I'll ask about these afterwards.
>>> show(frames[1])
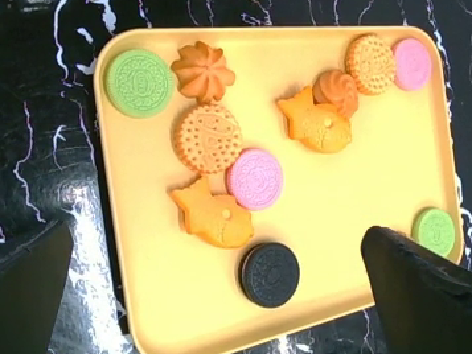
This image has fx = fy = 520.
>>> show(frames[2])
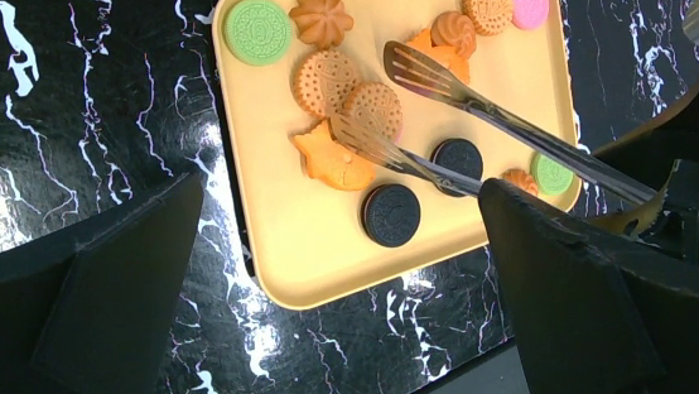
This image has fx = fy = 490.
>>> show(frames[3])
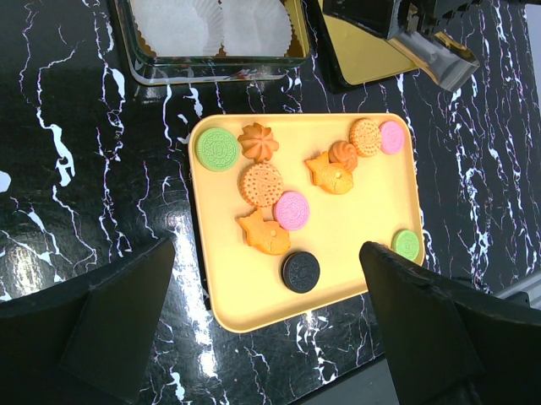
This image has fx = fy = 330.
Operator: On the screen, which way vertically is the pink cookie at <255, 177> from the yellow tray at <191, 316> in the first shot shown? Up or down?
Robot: Up
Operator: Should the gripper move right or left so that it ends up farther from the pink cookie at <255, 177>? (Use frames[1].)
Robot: Left
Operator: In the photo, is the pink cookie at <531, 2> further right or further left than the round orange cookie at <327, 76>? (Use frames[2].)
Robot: Right
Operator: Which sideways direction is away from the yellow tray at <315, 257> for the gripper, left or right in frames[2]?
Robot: Right
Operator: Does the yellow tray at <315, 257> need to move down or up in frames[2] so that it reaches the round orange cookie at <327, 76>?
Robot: Up
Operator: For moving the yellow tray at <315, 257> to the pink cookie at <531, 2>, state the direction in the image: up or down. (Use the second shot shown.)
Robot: Up
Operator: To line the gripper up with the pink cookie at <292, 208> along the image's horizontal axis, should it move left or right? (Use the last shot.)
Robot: Right
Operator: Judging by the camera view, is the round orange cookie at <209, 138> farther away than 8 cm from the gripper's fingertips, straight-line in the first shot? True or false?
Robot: True
